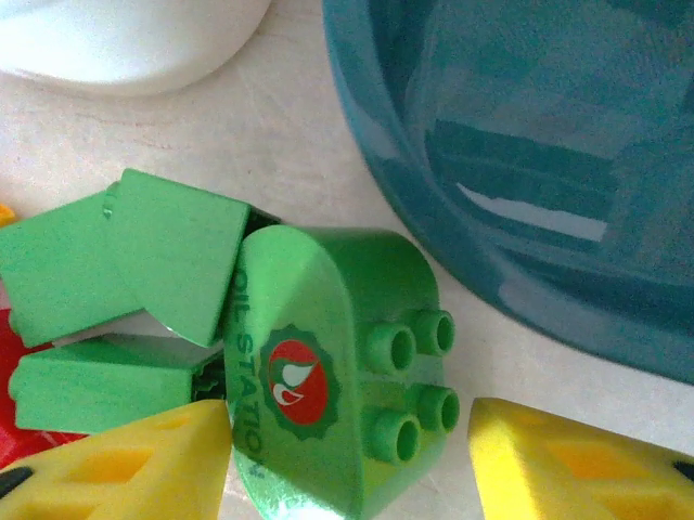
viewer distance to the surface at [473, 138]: 4.4 in
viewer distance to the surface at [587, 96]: 4.3 in
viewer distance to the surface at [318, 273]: 3.1 in
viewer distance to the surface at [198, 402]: 3.4 in
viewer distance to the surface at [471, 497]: 4.6 in
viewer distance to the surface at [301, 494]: 3.2 in
